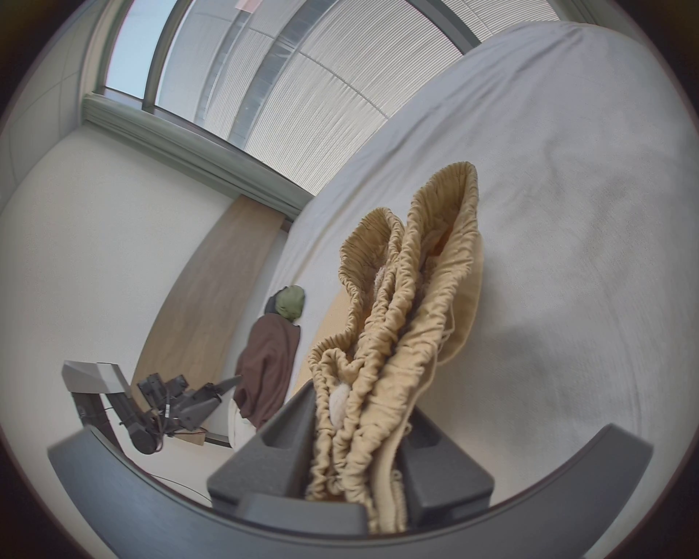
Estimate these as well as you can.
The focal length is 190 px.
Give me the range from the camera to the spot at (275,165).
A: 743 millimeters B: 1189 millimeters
B
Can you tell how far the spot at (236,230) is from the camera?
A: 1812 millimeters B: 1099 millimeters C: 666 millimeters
B
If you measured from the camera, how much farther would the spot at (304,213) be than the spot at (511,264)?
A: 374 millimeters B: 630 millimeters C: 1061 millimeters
C
